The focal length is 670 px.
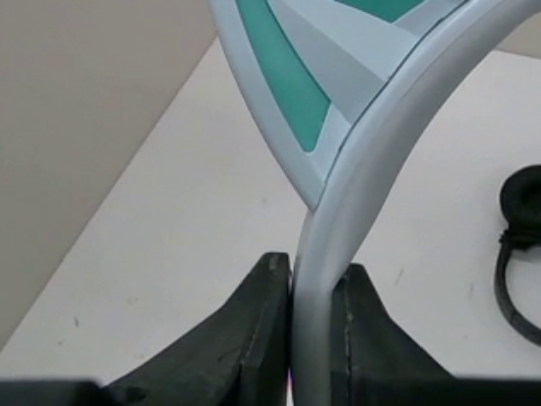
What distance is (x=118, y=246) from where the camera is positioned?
2.132 feet

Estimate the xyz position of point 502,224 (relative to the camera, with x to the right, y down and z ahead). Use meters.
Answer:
(0.217, 0.020, 0.609)

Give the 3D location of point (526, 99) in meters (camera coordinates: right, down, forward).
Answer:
(0.276, -0.111, 0.696)

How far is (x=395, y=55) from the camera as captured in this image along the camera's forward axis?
0.109 meters

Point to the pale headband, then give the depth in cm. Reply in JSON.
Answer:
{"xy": [376, 149], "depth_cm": 11.2}

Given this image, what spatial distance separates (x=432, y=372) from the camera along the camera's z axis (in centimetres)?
8.1

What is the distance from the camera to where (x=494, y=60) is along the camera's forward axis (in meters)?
0.737

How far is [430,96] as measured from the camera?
0.361 feet

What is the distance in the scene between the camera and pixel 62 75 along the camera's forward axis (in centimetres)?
58.0

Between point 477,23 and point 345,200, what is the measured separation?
3.7cm

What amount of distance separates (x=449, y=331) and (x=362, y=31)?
48.4cm

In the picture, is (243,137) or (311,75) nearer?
(311,75)

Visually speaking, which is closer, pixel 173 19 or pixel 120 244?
pixel 120 244

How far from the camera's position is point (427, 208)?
0.630m

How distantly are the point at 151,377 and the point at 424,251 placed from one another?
0.542 metres

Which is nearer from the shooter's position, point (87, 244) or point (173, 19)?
point (87, 244)

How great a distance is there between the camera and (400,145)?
0.113 m
